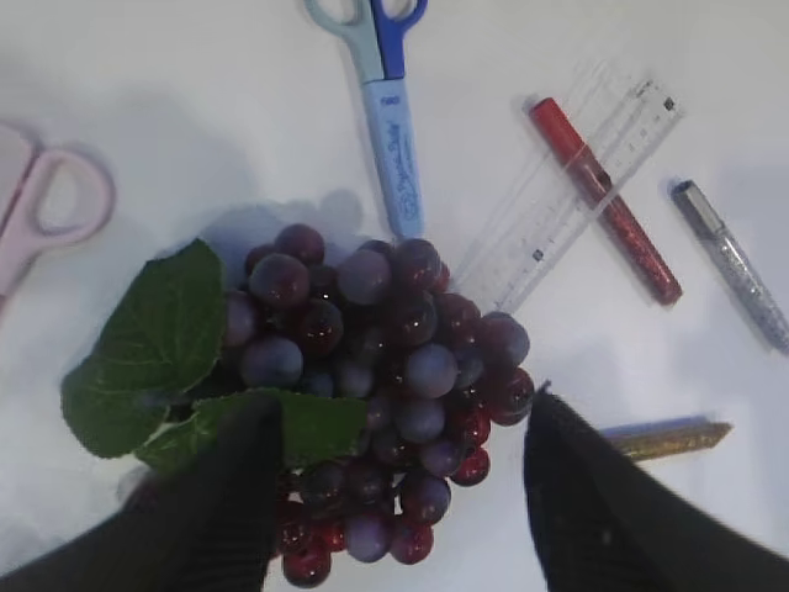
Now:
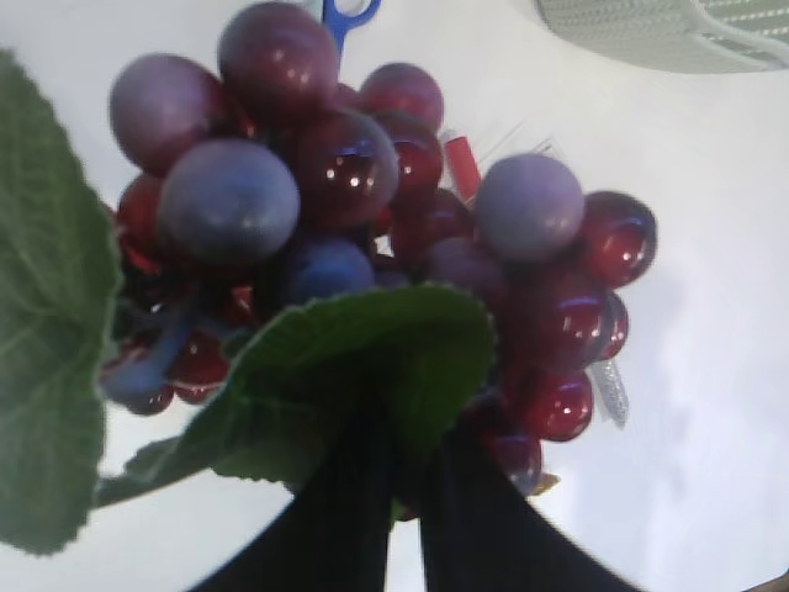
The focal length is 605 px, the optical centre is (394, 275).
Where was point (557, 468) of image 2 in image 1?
[727, 411]
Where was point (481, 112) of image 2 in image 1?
[563, 66]
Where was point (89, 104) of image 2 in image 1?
[191, 176]
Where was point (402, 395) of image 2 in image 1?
moved
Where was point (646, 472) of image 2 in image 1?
out of view
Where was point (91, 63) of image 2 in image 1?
[183, 138]
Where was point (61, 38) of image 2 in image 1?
[151, 123]
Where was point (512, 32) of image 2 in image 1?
out of view
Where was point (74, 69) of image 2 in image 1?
[170, 148]
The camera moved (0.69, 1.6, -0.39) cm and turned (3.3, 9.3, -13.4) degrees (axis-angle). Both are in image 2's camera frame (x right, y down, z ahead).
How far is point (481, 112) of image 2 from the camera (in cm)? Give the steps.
In image 1: (563, 66)
Lens distortion: small
Corrected for the turn = (563, 66) rotated by (-3.3, -9.3, 13.4) degrees = (497, 142)
Parallax in y = 142 - 112 = 30 px
Pixels from centre = 142 - 275 = -133 px
Depth = (focal length * move down - pixels from centre * move ahead) / parallax = (605 * 1.6 - (-133) * (-0.39)) / 30 = (968 - 51.87) / 30 = 916.13 / 30 = 30.5 cm
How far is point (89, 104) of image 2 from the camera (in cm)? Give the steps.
In image 1: (191, 176)
Lens distortion: small
Corrected for the turn = (191, 176) rotated by (-3.3, -9.3, 13.4) degrees = (105, 147)
Parallax in y = 147 - 104 = 43 px
Pixels from centre = 147 - 275 = -128 px
Depth = (focal length * move down - pixels from centre * move ahead) / parallax = (605 * 1.6 - (-128) * (-0.39)) / 43 = (968 - 49.92) / 43 = 918.08 / 43 = 21.4 cm
